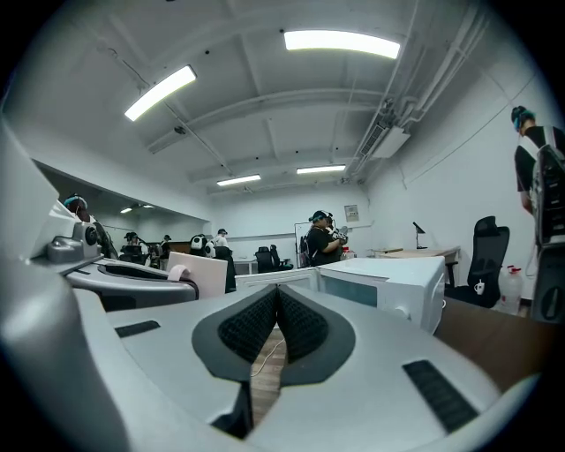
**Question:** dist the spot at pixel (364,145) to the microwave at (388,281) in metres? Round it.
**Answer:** Straight line: 3.2 meters.

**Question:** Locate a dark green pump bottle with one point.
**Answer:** This photo doesn't show any dark green pump bottle.

